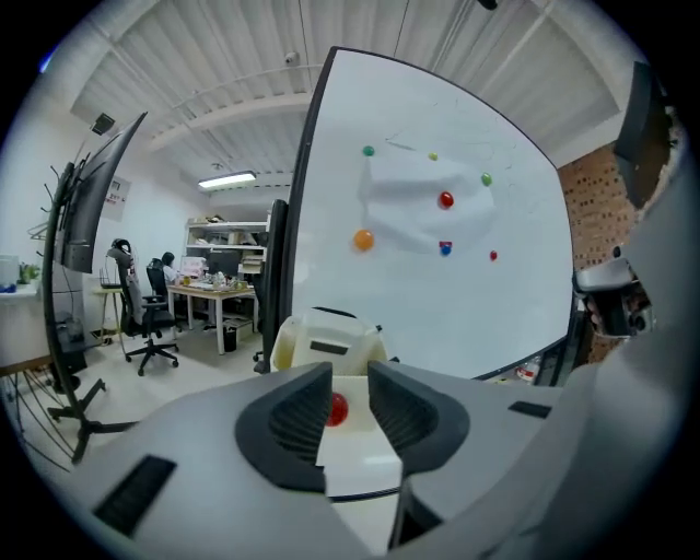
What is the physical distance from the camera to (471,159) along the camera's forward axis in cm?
30.5

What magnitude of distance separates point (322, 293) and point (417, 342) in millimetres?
198

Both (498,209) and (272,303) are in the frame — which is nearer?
(272,303)

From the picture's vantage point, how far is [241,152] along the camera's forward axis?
2.181 metres

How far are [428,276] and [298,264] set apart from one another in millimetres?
226

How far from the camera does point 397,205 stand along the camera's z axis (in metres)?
0.272

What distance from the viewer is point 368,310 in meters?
0.267

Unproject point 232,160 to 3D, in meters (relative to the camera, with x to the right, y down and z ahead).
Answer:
(-2.212, -2.181, 2.328)

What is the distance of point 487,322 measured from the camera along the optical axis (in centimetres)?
30.8

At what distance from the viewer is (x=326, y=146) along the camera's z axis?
0.255m

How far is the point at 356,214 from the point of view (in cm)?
26.2

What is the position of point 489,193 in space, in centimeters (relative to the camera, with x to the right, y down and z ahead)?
(34.2, -20.4, 30.8)

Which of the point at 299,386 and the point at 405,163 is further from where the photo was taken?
the point at 405,163

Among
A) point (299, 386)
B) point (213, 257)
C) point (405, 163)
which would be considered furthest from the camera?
point (213, 257)

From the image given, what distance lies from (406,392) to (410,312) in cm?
22.4

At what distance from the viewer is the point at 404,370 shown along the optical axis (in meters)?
0.090

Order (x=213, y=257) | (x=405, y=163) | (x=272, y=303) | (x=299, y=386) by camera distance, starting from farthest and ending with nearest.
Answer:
(x=213, y=257)
(x=405, y=163)
(x=272, y=303)
(x=299, y=386)

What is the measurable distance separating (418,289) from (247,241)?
393.2 centimetres

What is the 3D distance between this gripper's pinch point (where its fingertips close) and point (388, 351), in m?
0.196

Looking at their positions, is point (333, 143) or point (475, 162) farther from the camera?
point (475, 162)

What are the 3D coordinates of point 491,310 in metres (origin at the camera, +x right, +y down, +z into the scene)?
(0.328, 0.079, 0.309)

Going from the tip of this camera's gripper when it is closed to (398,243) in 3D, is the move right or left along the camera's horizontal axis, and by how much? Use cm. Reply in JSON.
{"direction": "right", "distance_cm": 7.6}

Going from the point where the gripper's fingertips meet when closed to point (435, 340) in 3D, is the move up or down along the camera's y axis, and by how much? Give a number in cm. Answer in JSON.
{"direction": "down", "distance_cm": 7.4}

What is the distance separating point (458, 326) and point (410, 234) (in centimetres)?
21.4

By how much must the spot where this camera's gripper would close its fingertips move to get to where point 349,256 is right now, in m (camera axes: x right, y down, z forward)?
(-0.009, -0.084, 0.151)

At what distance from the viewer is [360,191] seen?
26.3cm

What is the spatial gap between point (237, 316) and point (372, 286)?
148.22 inches
